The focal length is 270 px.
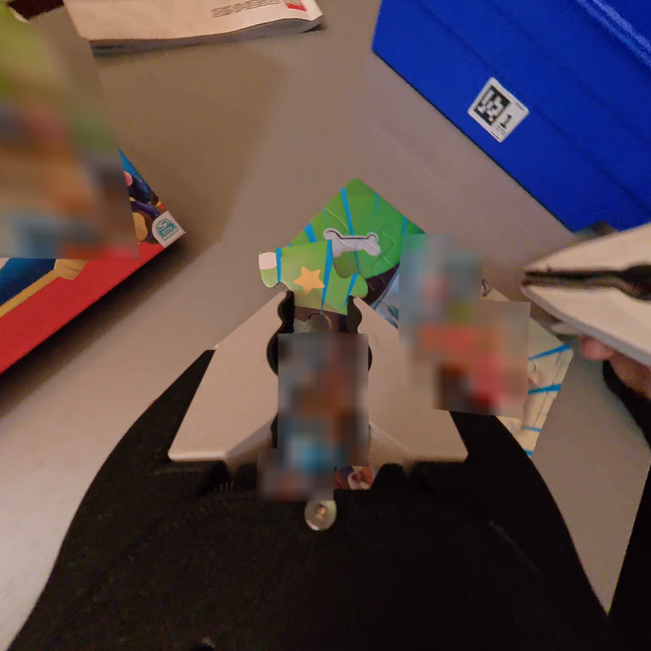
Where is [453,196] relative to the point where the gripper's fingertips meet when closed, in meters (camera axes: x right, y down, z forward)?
(0.114, -0.100, 0.091)

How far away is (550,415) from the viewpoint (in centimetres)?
21.1

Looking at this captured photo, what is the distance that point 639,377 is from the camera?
0.576 feet

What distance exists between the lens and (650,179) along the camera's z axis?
0.650ft

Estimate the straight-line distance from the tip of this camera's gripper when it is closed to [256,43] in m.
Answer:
0.254

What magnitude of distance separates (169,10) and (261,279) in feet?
0.785

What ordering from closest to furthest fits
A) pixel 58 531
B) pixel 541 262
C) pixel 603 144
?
pixel 541 262, pixel 58 531, pixel 603 144

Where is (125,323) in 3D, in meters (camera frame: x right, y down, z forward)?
(-0.121, -0.001, 0.165)

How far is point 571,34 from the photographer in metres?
0.175

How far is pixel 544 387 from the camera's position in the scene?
21.5cm

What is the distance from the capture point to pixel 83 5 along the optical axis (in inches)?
8.02

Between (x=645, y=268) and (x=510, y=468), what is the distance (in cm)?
10.9

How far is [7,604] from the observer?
0.126 meters

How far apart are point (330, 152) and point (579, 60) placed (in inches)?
6.81

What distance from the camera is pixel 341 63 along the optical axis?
25.4 cm

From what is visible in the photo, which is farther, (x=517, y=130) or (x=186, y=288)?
(x=517, y=130)

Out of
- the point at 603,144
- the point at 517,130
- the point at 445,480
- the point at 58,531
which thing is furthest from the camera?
the point at 517,130

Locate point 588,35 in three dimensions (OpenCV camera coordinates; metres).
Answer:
(0.164, -0.181, 0.170)

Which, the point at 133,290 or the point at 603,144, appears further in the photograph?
the point at 603,144

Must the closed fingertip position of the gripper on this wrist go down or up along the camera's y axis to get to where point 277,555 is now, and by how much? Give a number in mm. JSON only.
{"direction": "down", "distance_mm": 52}

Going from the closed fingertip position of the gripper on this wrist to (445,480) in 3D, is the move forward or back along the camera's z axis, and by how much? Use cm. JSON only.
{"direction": "back", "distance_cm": 9.4}

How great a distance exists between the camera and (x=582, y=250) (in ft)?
0.370

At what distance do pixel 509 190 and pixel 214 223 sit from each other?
0.268 meters

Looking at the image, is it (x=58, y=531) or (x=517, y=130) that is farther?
(x=517, y=130)

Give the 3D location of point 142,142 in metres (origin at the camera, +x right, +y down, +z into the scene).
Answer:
(-0.131, -0.131, 0.195)

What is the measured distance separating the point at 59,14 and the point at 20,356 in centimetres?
26.6

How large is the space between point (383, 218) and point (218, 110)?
15.5cm
